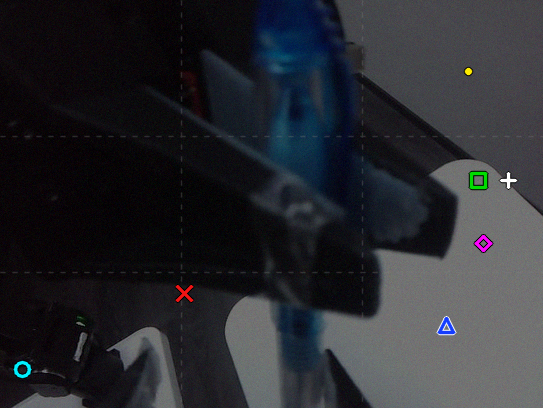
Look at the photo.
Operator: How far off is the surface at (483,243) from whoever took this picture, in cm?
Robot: 53.1
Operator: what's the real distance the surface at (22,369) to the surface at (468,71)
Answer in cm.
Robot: 119.6
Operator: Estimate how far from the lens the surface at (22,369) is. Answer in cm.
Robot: 42.2
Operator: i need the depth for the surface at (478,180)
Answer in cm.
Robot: 59.1
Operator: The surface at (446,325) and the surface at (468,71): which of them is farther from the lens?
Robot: surface at (468,71)
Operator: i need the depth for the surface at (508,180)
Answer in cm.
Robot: 126.5
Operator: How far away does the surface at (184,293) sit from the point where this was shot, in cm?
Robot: 179.9
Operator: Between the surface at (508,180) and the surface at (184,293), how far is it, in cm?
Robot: 135.0
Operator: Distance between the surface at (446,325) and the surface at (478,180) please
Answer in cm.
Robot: 22.9
